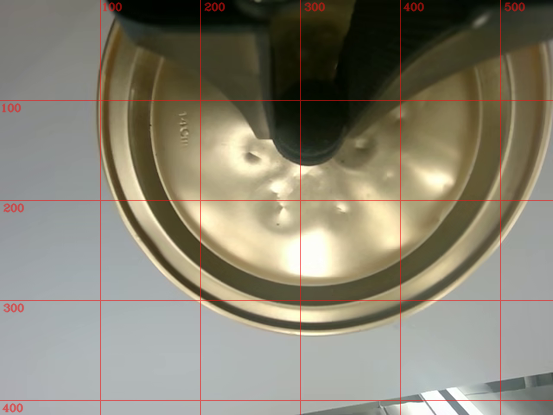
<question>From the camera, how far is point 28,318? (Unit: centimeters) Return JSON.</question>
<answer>{"result_cm": 41.6}</answer>
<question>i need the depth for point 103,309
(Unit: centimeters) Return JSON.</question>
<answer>{"result_cm": 41.5}</answer>
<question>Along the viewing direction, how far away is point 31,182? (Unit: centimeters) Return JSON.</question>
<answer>{"result_cm": 41.6}</answer>
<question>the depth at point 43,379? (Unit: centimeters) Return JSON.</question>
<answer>{"result_cm": 42.1}</answer>
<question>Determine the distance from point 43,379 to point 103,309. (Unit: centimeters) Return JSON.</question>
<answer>{"result_cm": 12.1}</answer>
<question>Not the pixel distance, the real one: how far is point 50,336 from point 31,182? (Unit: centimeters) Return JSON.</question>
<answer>{"result_cm": 19.6}</answer>
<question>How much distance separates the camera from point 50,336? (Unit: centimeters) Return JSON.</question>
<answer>{"result_cm": 41.7}</answer>
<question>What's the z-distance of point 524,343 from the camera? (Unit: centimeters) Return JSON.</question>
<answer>{"result_cm": 42.0}</answer>
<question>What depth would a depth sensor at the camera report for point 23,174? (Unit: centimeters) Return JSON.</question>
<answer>{"result_cm": 41.7}</answer>
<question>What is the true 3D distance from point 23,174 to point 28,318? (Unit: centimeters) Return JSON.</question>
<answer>{"result_cm": 18.1}</answer>
